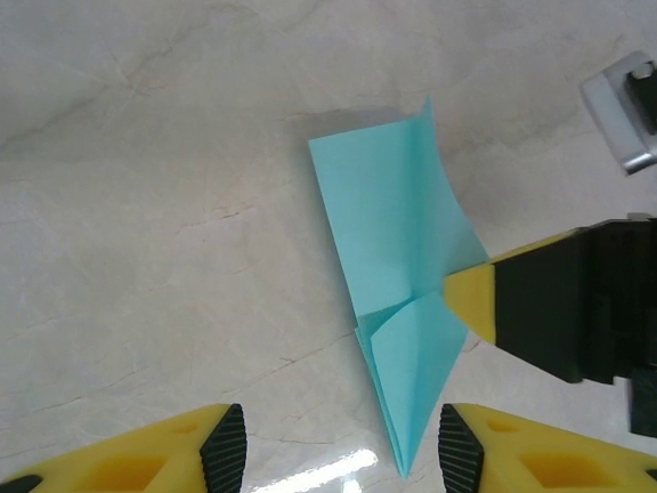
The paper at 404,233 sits 180 mm from the gripper's fingertips.
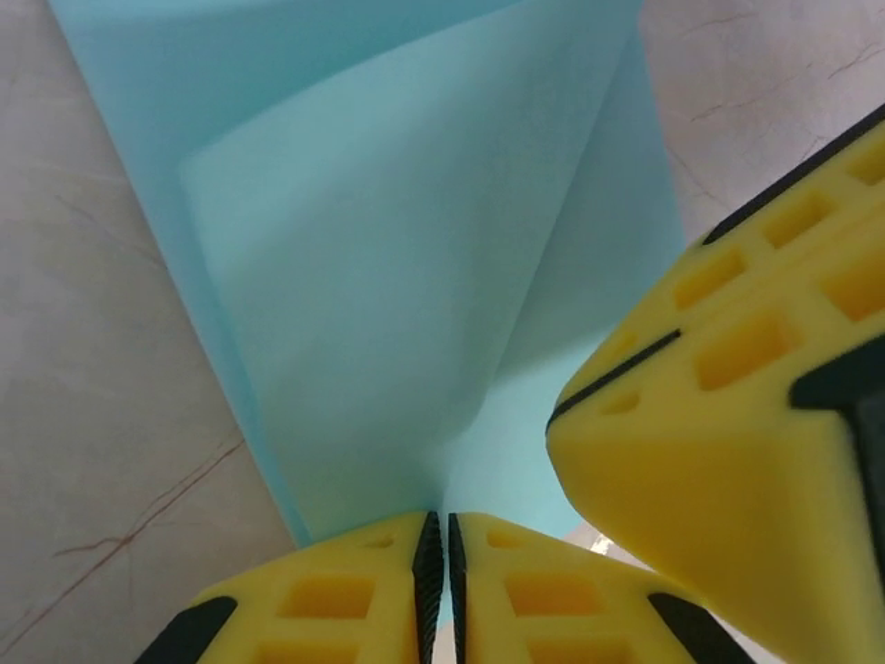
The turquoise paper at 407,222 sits 53 mm from the gripper's fingertips.
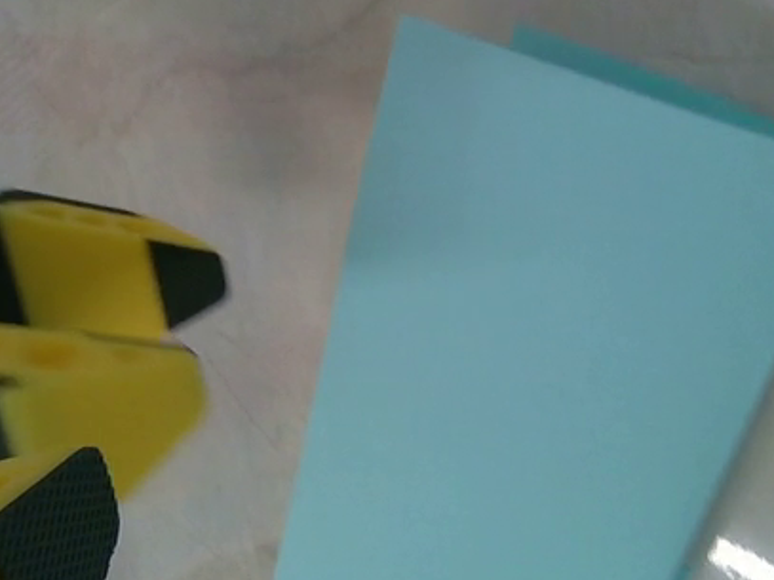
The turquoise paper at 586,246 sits 74 mm from the gripper's fingertips.
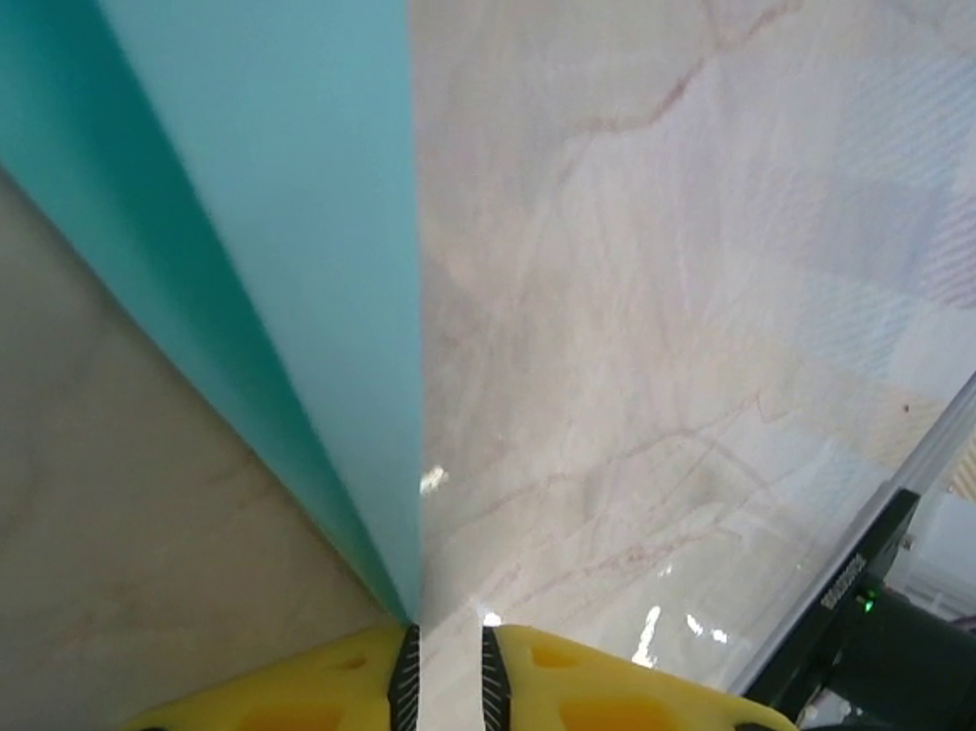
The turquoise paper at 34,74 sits 81 mm from the gripper's fingertips.
